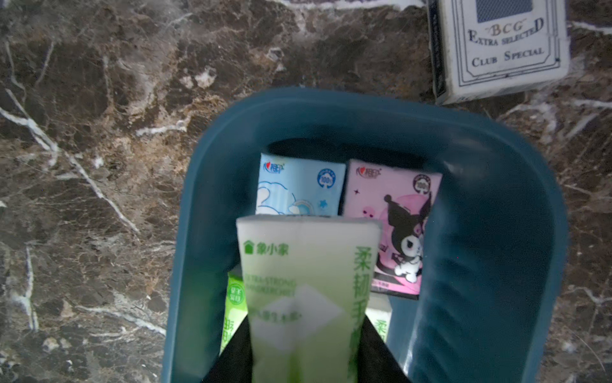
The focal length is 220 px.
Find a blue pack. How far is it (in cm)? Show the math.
Pixel: (298, 185)
Edge pixels: (258, 183), (341, 193)
Apparent size = √((341 − 258)² + (193 − 183)²) = 84 px
Physical size ≈ 5.1 cm
Distance from the camera = focal length × physical size ÷ apparent size = 220 × 5.1 ÷ 84 = 13.4 cm
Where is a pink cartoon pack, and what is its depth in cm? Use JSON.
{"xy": [390, 226], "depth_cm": 12.5}
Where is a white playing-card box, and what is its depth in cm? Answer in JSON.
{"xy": [499, 49], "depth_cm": 12.5}
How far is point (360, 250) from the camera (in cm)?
7.3
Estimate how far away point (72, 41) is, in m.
0.170
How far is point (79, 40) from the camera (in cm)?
16.9
